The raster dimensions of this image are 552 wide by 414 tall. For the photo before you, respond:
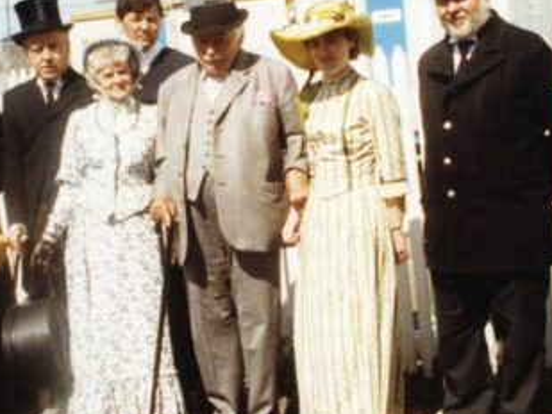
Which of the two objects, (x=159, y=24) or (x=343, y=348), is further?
(x=159, y=24)

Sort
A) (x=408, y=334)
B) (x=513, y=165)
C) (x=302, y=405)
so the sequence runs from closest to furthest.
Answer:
(x=513, y=165) < (x=302, y=405) < (x=408, y=334)

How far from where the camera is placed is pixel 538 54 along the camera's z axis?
3.94 m

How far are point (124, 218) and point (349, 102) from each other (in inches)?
49.1

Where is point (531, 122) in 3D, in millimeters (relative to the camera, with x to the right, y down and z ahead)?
(967, -321, 3954)

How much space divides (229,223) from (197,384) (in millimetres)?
1008

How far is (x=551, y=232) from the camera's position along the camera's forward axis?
4.00 m

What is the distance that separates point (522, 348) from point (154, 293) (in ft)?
5.80

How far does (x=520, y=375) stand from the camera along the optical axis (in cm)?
417

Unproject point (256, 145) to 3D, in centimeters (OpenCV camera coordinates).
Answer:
(-8, -27, 467)

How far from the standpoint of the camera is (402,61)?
212 inches

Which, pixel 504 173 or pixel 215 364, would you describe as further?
pixel 215 364

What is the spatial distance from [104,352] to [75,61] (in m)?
4.72

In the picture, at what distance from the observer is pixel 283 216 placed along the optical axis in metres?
4.71

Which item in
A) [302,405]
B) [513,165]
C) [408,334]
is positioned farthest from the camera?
[408,334]

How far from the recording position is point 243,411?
5279 millimetres

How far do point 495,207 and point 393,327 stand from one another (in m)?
0.79

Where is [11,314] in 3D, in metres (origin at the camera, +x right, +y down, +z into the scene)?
(-1.27, 0.52, 5.28)

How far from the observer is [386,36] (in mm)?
5556

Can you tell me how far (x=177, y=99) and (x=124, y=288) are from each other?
912 mm

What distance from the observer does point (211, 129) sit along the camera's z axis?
15.5 ft

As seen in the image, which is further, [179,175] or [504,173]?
[179,175]

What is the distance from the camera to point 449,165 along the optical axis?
4.14 m
